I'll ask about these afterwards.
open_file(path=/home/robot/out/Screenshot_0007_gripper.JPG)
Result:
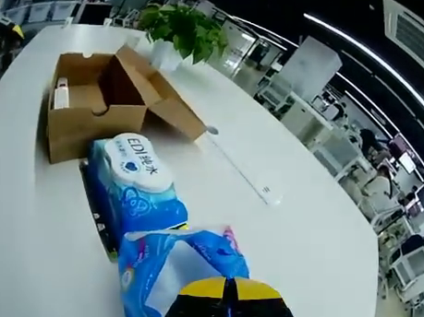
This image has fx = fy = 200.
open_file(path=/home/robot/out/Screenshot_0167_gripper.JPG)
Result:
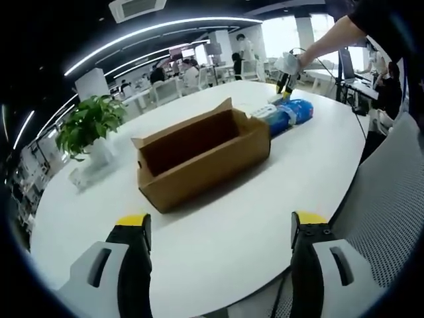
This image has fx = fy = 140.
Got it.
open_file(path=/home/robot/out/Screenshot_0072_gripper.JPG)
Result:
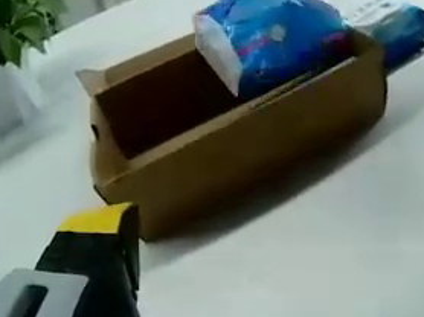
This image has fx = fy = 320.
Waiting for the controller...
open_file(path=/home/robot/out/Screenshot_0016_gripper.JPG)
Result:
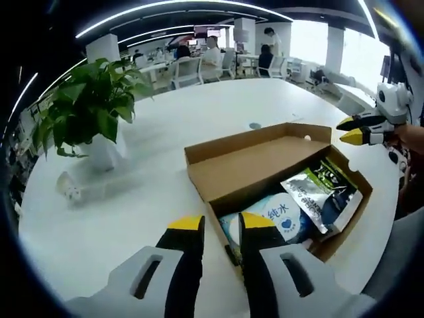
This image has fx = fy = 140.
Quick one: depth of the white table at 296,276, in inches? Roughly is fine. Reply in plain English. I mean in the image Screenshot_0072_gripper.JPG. It's about 9 inches away.
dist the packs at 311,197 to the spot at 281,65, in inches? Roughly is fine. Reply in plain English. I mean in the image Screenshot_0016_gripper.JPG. Approximately 131 inches.
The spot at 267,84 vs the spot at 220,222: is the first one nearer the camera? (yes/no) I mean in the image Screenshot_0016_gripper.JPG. No
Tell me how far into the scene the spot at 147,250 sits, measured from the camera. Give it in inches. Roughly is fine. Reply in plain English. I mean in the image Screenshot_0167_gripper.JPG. The depth is 3 inches.
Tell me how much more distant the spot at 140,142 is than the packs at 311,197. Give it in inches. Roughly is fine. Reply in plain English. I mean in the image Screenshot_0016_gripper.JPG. Roughly 9 inches.
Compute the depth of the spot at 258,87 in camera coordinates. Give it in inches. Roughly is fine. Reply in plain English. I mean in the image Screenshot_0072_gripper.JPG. About 11 inches from the camera.
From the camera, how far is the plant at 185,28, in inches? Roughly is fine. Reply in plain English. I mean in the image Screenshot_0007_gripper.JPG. 24 inches, roughly.
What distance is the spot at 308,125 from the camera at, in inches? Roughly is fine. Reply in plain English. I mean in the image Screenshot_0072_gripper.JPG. I'd say 11 inches.
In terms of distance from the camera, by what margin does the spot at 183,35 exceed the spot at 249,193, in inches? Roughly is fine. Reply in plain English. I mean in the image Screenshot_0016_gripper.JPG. 154 inches farther.
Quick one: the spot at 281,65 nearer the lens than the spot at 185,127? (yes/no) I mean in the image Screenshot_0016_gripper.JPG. No
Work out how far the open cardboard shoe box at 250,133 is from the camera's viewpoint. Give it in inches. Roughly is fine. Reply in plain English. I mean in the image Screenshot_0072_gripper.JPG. Depth: 10 inches.
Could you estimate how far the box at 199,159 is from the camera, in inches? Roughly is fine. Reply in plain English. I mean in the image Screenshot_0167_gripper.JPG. About 9 inches.
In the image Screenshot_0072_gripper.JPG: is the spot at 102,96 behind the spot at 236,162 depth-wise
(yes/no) Yes
